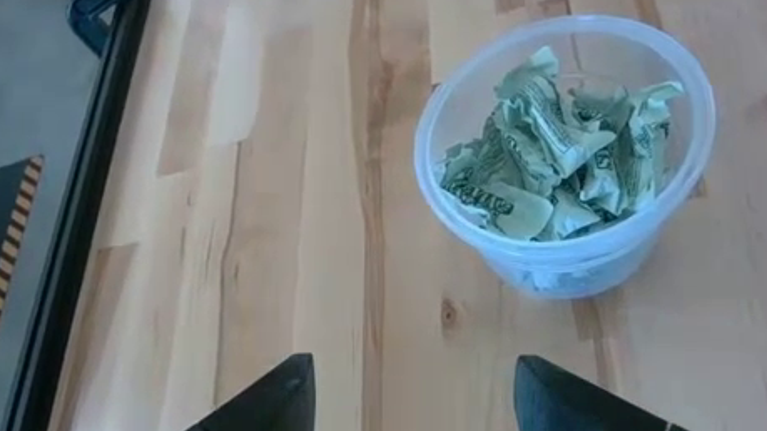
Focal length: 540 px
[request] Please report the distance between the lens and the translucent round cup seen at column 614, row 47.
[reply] 21.0 centimetres.
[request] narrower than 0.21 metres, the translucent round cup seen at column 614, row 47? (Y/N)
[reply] Y.
